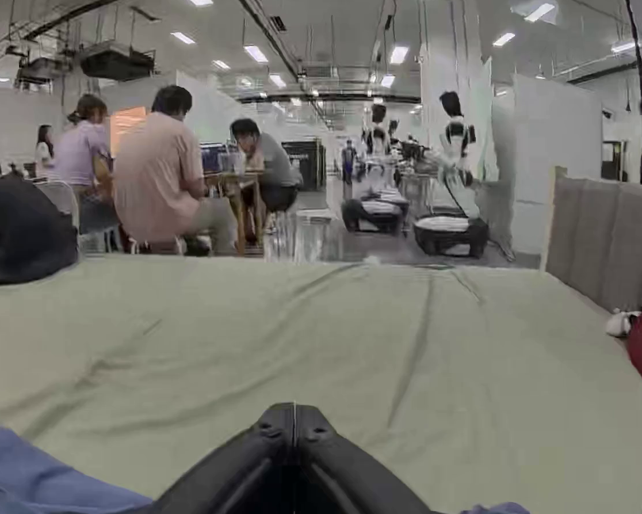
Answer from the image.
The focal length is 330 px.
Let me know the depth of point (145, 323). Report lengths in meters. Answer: 0.615 m
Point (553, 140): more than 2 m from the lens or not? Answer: Yep
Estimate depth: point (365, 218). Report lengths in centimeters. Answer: 377.6 cm
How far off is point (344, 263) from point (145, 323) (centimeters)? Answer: 64.2 cm
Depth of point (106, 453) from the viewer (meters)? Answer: 0.290 m
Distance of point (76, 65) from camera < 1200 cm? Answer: Yep
